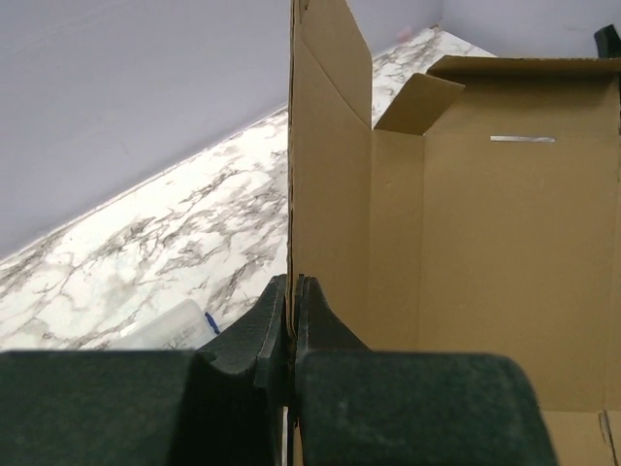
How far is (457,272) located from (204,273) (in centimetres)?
31.7

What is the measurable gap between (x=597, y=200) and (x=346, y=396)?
0.458m

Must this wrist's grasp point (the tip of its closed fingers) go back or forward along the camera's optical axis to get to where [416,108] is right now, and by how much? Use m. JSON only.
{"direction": "forward", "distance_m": 0.169}

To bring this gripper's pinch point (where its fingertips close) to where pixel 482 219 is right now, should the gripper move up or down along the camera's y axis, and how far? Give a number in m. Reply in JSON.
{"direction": "up", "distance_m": 0.036}

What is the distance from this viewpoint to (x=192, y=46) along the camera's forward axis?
1.727ft

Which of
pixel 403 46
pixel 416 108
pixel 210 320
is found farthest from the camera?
pixel 403 46

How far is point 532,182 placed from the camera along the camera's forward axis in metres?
0.372

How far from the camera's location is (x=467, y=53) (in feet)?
2.359

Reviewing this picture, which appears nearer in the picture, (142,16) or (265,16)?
(142,16)

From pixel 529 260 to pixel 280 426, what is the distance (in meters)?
0.350

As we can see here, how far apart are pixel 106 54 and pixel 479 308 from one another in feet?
1.706

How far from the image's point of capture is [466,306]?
0.352m

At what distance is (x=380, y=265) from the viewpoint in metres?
0.333

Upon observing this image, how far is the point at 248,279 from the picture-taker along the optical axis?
492 mm

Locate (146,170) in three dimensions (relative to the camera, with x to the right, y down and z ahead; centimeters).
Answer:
(-26.9, -10.8, 60.6)

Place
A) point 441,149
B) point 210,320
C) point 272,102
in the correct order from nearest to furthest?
point 441,149, point 210,320, point 272,102

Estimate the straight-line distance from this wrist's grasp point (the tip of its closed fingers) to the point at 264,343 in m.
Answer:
0.067

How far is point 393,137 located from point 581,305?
256mm

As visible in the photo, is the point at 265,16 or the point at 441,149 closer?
the point at 441,149

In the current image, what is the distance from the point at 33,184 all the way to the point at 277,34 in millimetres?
419

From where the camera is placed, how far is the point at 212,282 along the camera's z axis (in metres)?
0.494

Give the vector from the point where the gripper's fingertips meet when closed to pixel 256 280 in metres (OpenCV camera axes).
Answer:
(-0.067, 0.036, 0.341)

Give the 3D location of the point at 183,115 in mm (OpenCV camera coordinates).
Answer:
(-201, -190, 585)

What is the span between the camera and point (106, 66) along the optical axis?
477 mm

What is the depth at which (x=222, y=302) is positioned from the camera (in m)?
0.476

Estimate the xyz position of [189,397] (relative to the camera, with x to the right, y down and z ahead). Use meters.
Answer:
(-0.012, 0.016, 0.038)

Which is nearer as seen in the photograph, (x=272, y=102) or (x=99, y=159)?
(x=99, y=159)
